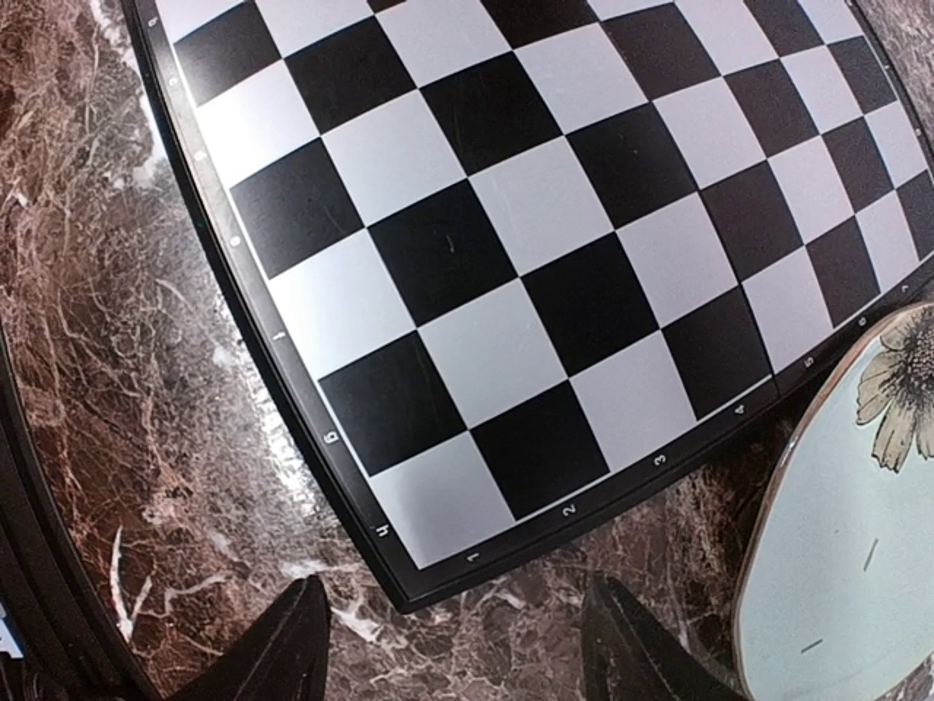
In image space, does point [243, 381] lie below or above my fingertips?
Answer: Above
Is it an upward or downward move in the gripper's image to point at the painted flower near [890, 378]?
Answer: Up
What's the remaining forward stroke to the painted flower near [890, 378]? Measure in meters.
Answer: Around 0.064 metres
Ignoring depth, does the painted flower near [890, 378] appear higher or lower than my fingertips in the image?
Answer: Higher
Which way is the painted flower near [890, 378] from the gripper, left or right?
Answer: Right
